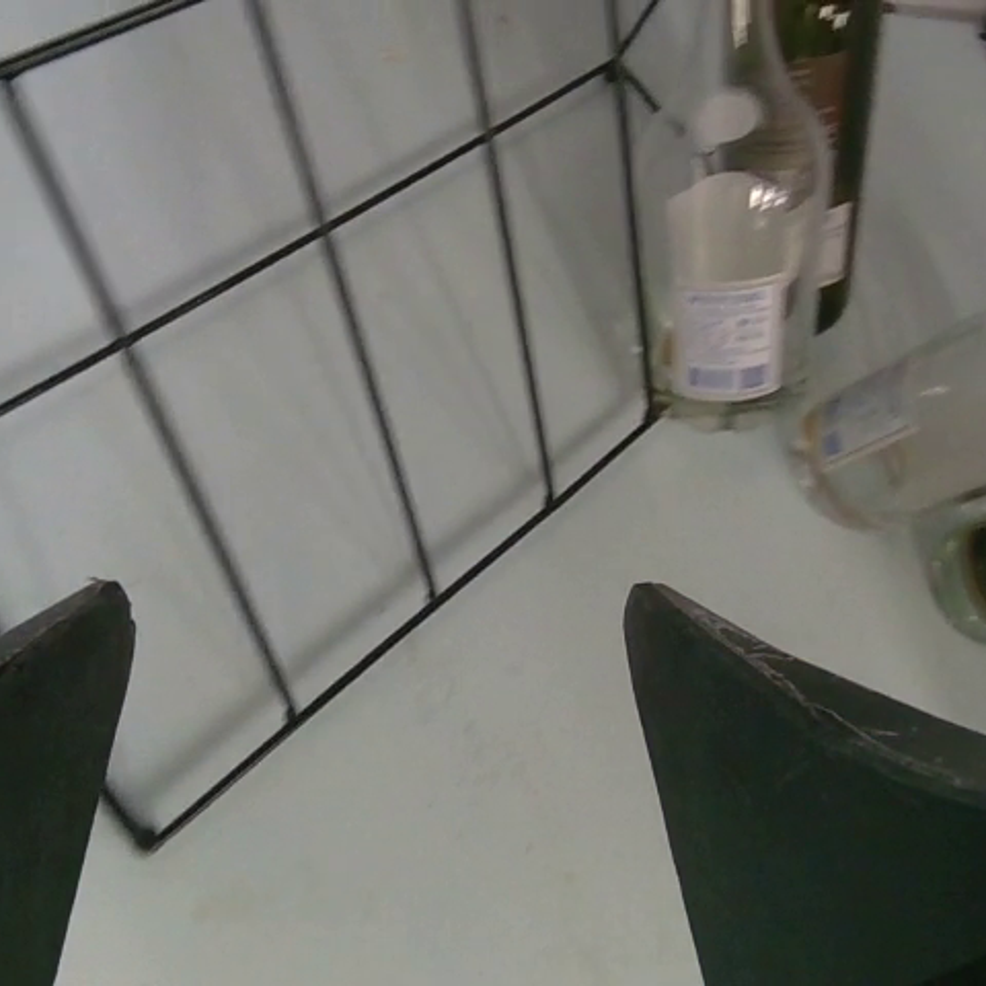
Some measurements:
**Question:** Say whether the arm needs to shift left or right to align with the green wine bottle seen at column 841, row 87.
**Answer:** Hmm, right.

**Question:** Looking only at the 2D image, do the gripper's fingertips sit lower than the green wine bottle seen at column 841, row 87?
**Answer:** Yes.

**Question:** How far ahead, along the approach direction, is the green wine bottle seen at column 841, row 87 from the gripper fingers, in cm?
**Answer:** The green wine bottle seen at column 841, row 87: 34.4 centimetres.

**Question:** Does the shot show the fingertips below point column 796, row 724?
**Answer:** No.

